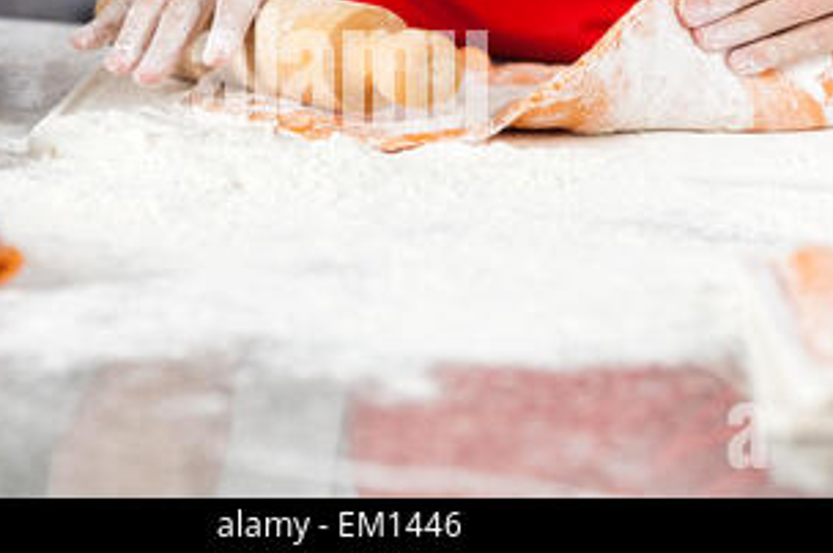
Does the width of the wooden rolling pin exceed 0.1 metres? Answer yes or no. No
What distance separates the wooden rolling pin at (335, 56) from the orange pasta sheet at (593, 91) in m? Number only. 0.15
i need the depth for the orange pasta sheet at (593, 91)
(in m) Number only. 1.30
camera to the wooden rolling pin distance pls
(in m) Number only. 1.32
